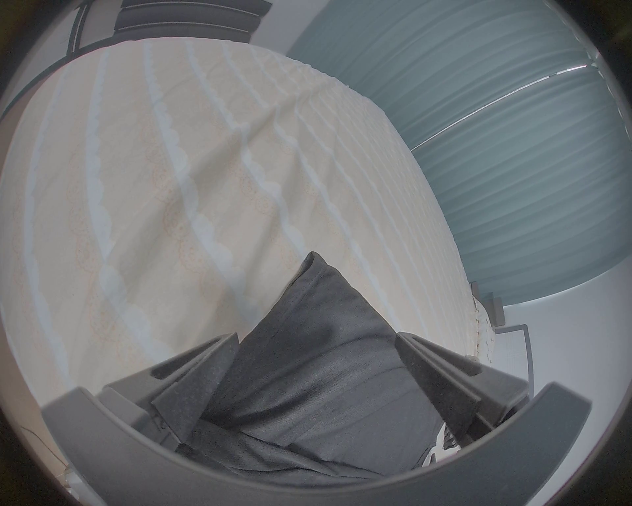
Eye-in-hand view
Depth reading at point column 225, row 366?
about 7.5 centimeters
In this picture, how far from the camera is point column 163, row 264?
about 9.4 centimeters
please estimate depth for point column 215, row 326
about 10.5 centimeters
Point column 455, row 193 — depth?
about 106.3 centimeters
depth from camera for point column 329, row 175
about 23.7 centimeters
